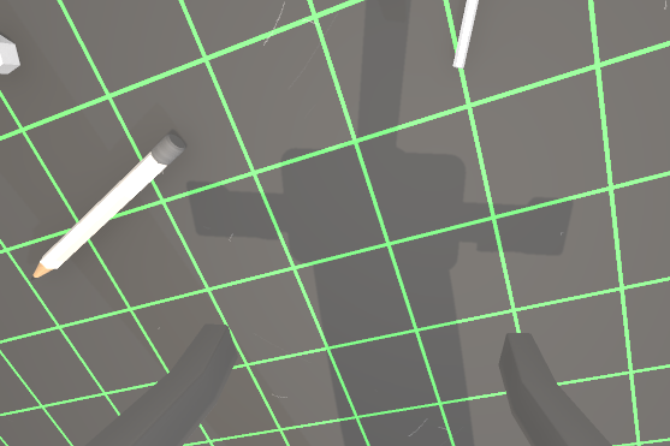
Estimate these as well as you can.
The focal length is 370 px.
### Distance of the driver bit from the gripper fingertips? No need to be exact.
6 inches

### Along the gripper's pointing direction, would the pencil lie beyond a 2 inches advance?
Yes

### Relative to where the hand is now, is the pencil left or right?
Left

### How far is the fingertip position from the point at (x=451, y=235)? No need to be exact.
3 inches

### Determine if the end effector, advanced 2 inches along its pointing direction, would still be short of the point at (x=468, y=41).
Yes

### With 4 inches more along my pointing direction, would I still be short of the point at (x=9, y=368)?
No

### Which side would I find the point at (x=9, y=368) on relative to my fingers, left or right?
Left

